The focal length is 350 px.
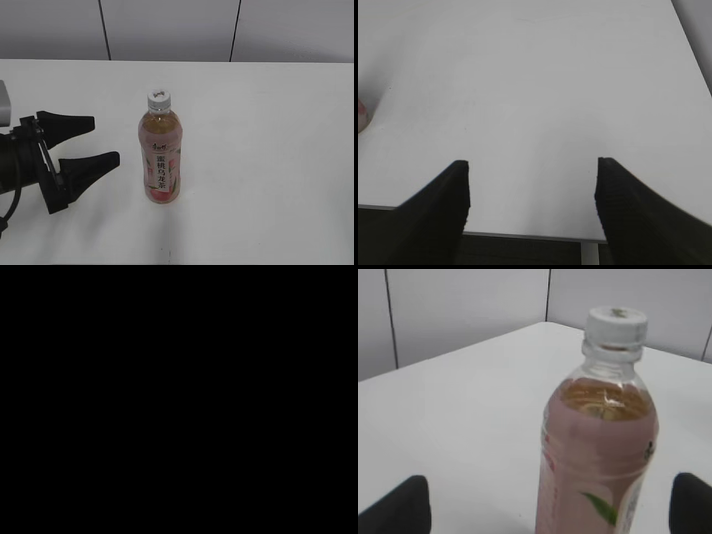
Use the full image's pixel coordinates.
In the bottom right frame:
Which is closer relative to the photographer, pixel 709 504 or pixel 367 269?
pixel 709 504

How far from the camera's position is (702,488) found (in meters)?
0.103

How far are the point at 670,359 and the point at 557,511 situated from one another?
22.91 inches

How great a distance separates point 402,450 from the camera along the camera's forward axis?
406 mm

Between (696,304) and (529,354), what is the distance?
1.112 ft

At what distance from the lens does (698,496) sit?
9.9cm

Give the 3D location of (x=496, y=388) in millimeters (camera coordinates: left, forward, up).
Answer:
(61, 556, 20)

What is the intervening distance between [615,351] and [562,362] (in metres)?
0.496

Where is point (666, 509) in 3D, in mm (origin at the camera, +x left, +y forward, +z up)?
(-129, 349, -107)

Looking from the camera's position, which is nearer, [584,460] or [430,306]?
[584,460]

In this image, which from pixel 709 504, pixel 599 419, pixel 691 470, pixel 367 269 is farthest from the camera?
pixel 367 269

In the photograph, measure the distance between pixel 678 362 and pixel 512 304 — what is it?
1.285ft

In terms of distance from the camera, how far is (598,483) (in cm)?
18.0

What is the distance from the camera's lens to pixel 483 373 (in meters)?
0.599

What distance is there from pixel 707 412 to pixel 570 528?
402 millimetres

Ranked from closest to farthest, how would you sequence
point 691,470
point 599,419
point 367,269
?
point 599,419 → point 691,470 → point 367,269

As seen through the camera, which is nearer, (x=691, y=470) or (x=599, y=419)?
(x=599, y=419)

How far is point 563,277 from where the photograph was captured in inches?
33.17

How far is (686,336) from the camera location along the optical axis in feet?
2.350

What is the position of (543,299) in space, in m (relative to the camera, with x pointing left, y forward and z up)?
(-0.022, 0.894, 0.258)

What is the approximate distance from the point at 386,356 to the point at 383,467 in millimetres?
325

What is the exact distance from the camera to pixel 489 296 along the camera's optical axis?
772 millimetres

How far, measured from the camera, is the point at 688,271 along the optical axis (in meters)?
0.669
